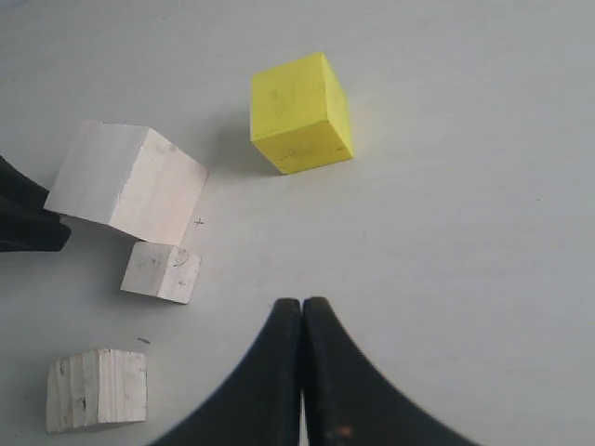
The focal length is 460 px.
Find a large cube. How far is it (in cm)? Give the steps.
Location: (125, 180)
Edge pixels: (113, 228), (145, 127)
Size in pixels = sqrt((145 - 113)**2 + (228 - 127)**2) = 106 px
Physical size ~ 8.0 cm
Distance from the camera = focal length * physical size / size in pixels = 460 * 8.0 / 106 = 34.7 cm
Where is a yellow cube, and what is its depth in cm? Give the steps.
Location: (300, 129)
Edge pixels: (285, 64), (310, 167)
Size in pixels = sqrt((310 - 285)**2 + (167 - 64)**2) = 106 px
Physical size ~ 8.1 cm
Distance from the camera = focal length * physical size / size in pixels = 460 * 8.1 / 106 = 35.2 cm
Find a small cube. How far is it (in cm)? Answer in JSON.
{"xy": [96, 386], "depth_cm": 32.2}
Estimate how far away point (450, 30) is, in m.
0.368
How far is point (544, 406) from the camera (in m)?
0.255
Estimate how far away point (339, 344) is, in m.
0.091
